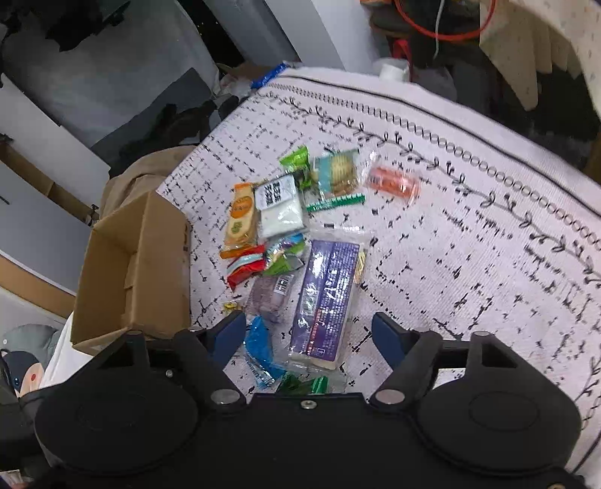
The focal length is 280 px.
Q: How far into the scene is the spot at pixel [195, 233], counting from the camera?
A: around 38.7 cm
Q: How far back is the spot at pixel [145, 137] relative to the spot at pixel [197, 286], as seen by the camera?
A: around 103.6 cm
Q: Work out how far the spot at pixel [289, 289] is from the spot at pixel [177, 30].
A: around 191.9 cm
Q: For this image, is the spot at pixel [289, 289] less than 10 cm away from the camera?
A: no
